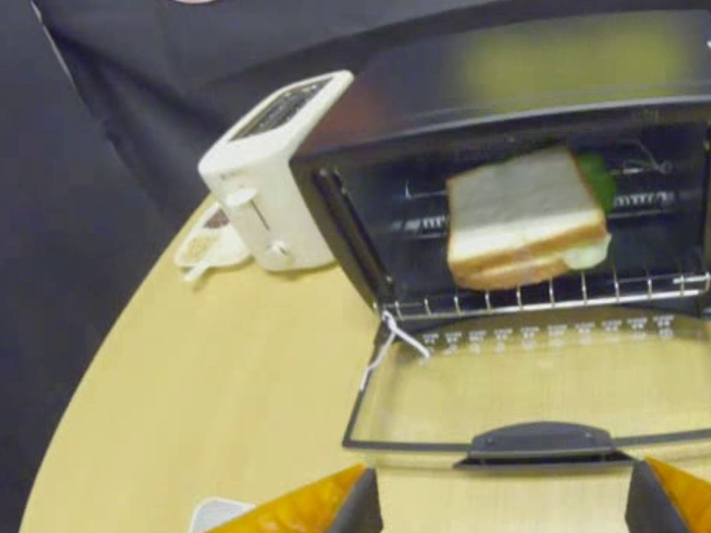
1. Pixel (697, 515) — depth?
8.5 cm
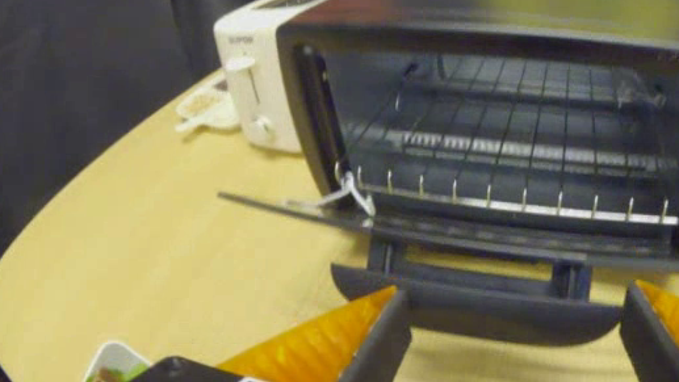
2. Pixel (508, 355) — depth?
23.8 cm
